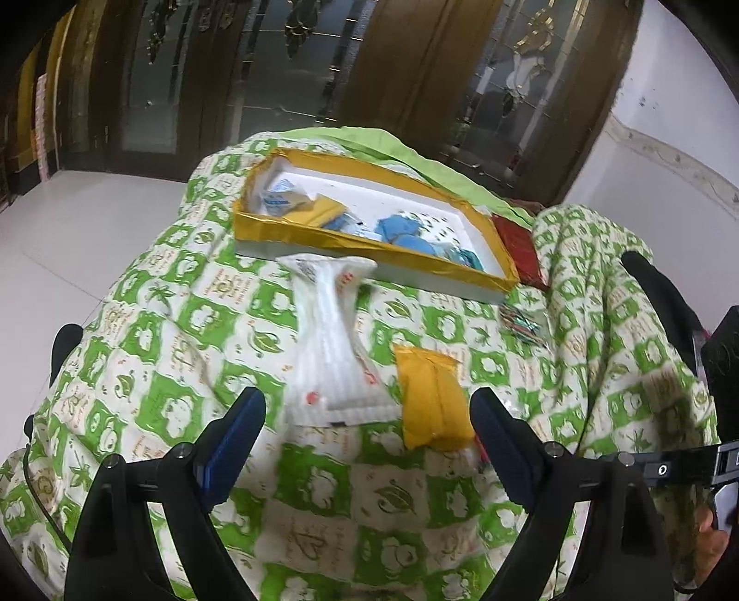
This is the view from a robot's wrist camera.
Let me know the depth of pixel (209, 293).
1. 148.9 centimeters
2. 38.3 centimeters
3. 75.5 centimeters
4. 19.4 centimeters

4.

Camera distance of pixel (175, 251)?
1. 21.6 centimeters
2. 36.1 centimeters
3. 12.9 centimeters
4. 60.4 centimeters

1.

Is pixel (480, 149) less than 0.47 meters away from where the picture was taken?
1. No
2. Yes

1.

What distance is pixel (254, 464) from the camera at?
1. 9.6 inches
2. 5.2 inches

2.

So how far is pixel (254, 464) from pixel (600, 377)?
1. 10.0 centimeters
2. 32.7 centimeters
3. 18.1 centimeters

2.

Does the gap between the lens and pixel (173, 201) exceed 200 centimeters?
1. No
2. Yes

1.

